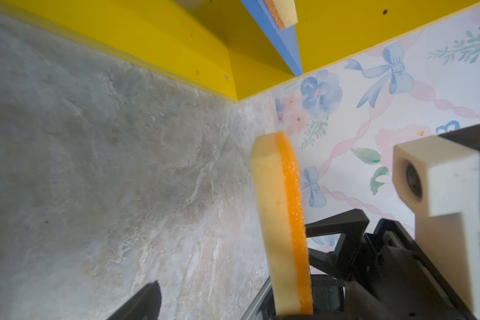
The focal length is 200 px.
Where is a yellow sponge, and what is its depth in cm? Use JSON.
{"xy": [275, 171], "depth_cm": 8.5}
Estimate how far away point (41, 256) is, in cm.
13.2
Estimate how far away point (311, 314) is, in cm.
10.9
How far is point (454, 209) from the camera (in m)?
0.089
